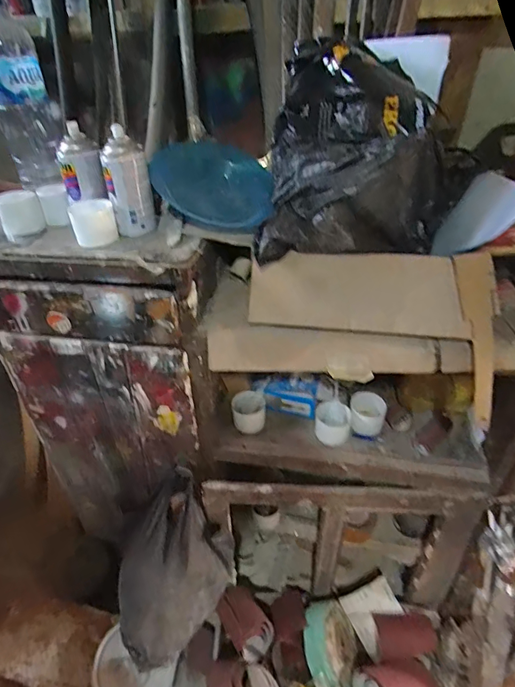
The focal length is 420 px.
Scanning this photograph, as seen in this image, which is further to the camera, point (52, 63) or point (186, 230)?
point (52, 63)

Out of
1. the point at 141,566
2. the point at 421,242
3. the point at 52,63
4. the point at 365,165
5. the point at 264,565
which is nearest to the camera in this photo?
the point at 365,165

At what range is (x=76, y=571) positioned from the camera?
44.65 inches

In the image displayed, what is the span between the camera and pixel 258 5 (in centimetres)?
77.3

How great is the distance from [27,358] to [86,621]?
0.719 m

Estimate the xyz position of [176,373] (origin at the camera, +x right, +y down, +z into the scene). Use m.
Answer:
(-0.135, 0.050, 0.699)

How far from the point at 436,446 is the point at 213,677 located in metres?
0.637

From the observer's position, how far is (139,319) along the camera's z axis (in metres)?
0.632

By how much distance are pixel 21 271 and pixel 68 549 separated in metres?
0.863

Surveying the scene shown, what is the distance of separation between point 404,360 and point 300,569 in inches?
30.11

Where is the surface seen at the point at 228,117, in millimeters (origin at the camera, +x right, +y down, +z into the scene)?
(-71, -553, 1018)

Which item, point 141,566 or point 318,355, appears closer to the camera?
point 318,355

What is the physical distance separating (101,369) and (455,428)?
2.266ft

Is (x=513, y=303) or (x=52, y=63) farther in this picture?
(x=52, y=63)

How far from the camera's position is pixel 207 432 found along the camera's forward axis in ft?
2.980

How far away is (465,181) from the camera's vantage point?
0.694 metres

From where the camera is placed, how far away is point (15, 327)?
0.683 meters

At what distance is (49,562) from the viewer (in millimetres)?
1152

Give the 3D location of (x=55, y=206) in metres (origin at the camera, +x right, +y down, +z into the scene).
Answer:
(-0.338, -0.229, 0.686)

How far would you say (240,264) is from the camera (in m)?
0.738

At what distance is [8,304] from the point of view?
651 mm

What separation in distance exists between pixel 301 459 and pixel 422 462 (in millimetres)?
219

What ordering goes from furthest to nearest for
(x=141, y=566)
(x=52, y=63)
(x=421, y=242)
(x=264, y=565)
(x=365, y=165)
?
(x=264, y=565) → (x=52, y=63) → (x=141, y=566) → (x=421, y=242) → (x=365, y=165)
